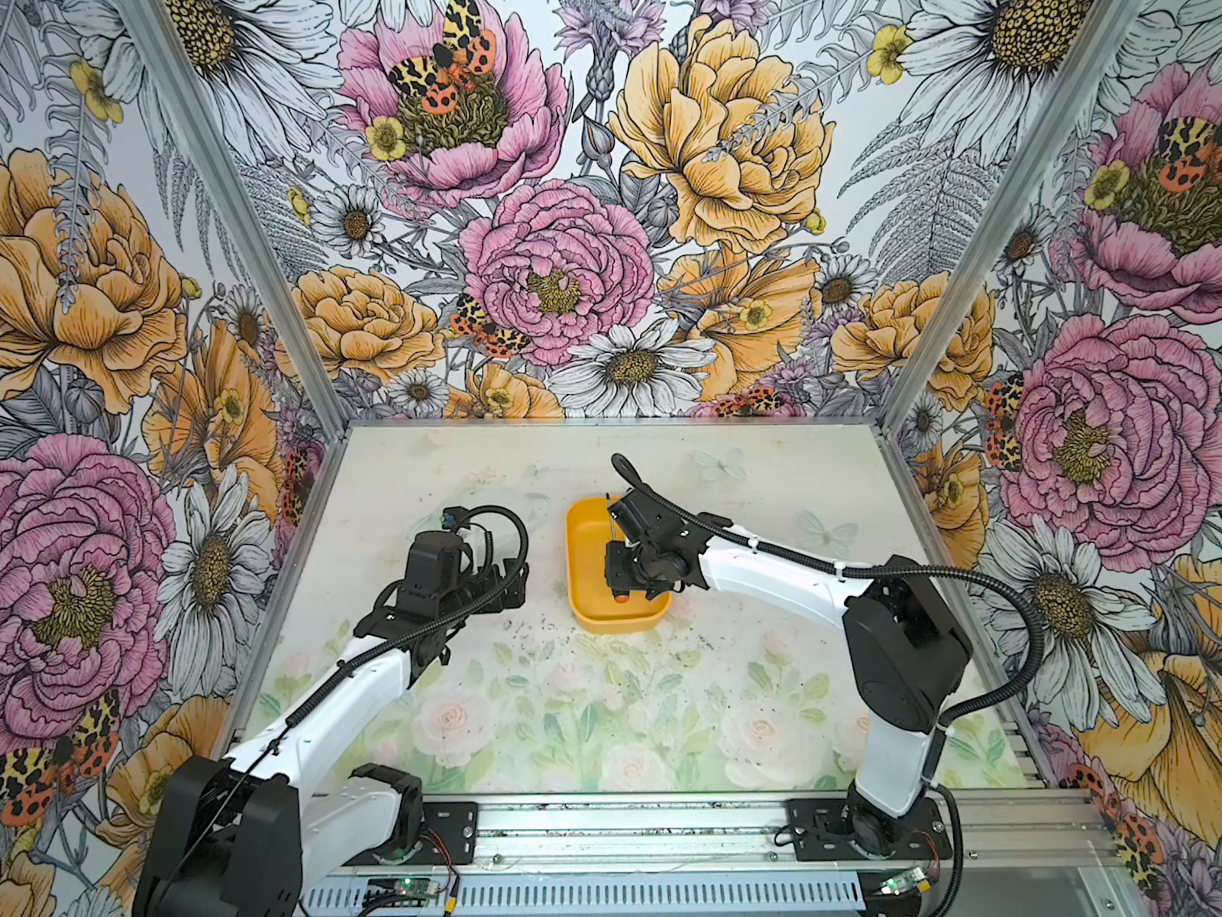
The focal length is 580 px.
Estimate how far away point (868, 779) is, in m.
0.639
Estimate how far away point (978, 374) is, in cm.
100.3
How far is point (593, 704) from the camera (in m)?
0.866
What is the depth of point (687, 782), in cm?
79.9
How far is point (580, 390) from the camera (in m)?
1.216
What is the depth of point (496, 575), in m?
0.771
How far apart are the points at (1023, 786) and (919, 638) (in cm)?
49.6
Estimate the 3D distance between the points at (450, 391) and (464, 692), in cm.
62.1
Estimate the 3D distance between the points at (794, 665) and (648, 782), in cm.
29.0
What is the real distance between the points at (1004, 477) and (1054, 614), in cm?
22.3
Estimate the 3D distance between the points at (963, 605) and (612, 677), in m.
0.639
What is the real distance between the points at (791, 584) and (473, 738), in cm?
53.1
